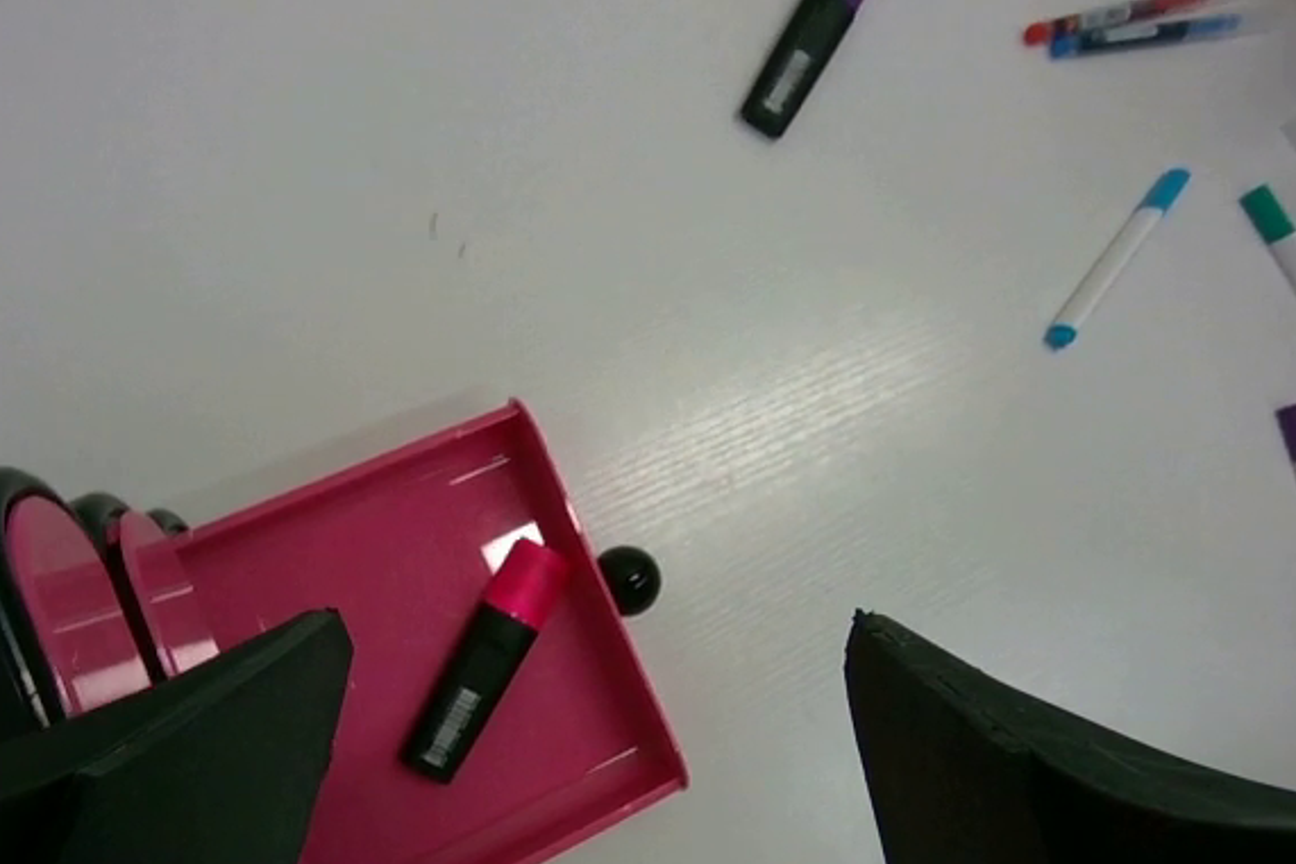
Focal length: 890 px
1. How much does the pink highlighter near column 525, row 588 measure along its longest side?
around 10.4 cm
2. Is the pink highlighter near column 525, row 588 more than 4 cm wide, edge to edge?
no
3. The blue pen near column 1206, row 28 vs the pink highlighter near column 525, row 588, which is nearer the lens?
the pink highlighter
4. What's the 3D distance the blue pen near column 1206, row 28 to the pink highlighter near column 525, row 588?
around 47.5 cm
